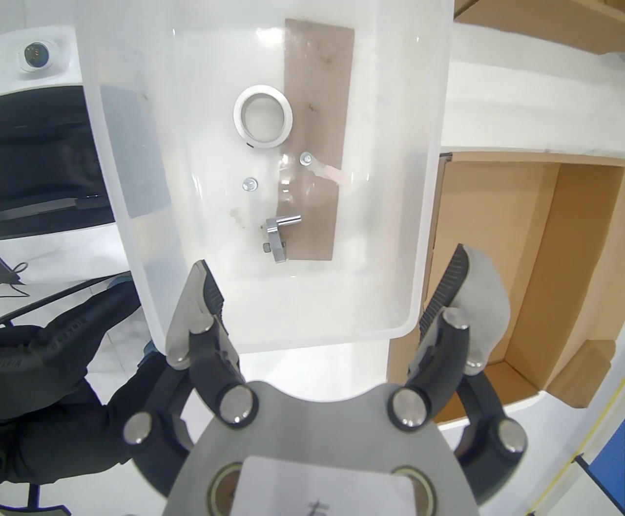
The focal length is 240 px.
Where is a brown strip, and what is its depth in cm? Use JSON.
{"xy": [317, 97], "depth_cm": 20.9}
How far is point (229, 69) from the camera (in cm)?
19.0
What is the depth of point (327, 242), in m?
0.258
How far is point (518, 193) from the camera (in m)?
0.268
